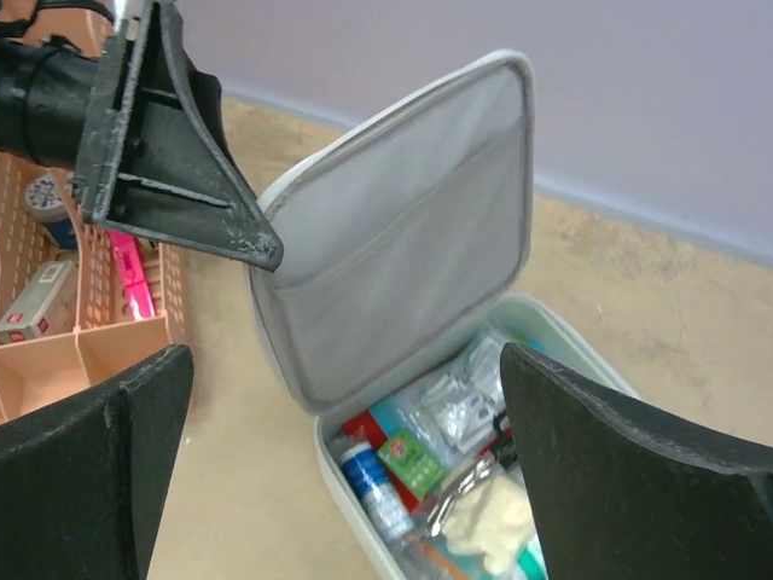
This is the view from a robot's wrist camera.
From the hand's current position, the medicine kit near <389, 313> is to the right.
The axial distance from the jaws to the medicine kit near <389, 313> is 16 cm.
